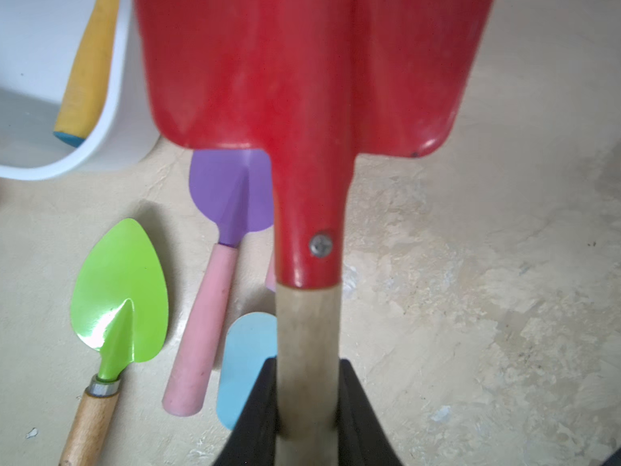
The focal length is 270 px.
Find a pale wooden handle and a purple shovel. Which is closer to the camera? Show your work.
Pale wooden handle: at (307, 309), depth ≈ 6.9 cm
Purple shovel: at (229, 180), depth ≈ 20.0 cm
Compare the depths: 6.9 < 20.0
Closer: pale wooden handle
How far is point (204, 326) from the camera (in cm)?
18.4
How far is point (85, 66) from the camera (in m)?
0.168
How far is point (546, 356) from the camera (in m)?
0.206
